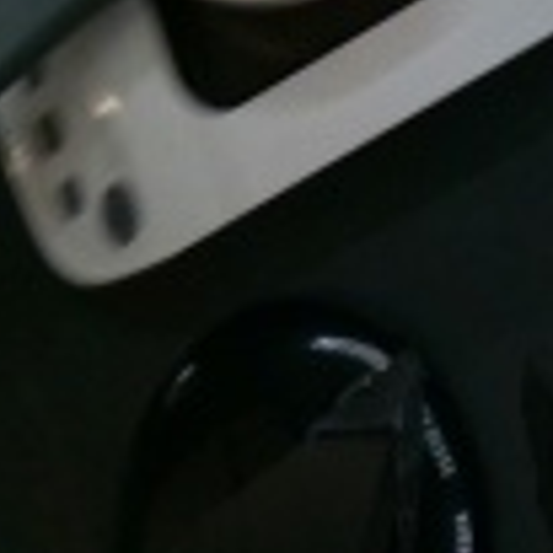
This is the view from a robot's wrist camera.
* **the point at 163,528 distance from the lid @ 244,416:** 4 centimeters
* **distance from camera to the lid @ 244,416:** 25 centimeters
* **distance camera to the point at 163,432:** 26 centimeters
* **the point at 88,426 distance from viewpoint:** 27 centimeters
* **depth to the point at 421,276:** 25 centimeters
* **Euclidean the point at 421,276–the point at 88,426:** 11 centimeters
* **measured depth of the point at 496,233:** 24 centimeters
